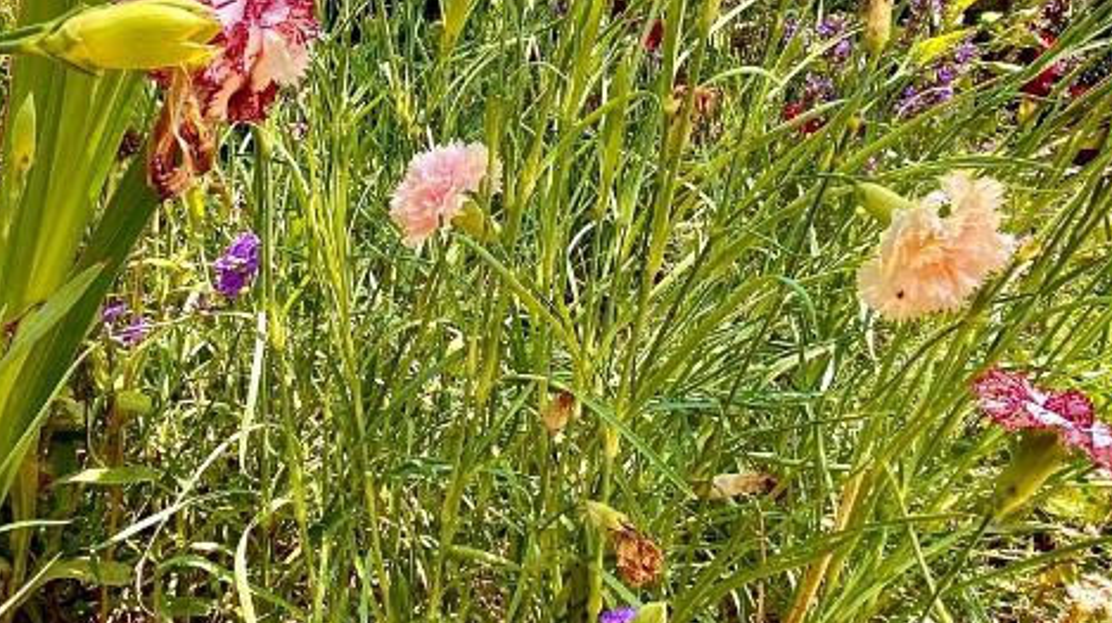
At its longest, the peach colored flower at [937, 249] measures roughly 41 millimeters.
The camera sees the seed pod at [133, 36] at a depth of 195 millimeters.
